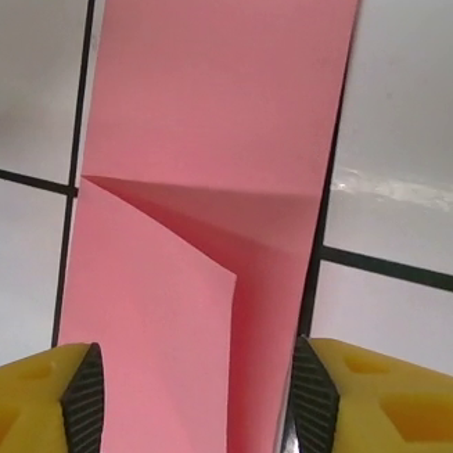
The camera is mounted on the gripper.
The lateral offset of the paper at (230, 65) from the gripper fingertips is 0.011 meters right.
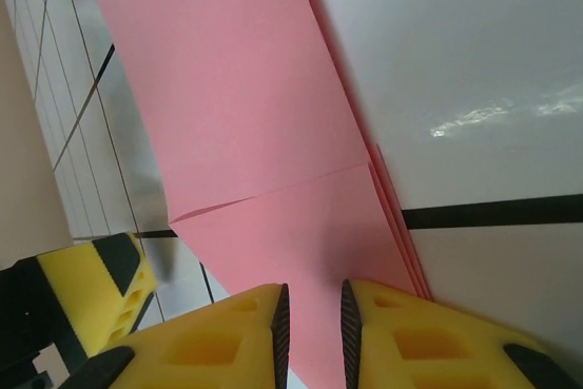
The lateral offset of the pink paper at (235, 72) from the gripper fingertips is 0.022 meters left.
